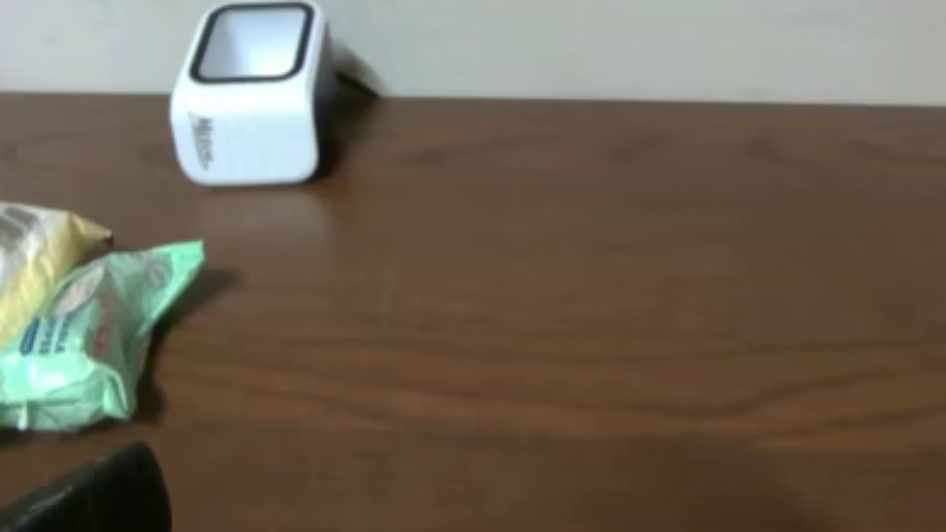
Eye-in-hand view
axial distance tip to the white barcode scanner - 39 cm
the white barcode scanner horizontal side vs hand - left
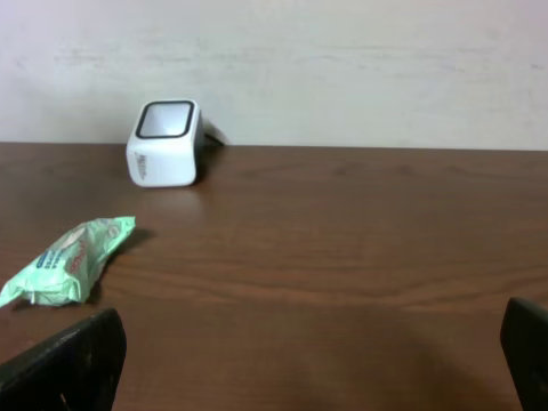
axial distance tip to the green packet - 17 cm
the white barcode scanner horizontal side vs hand - left
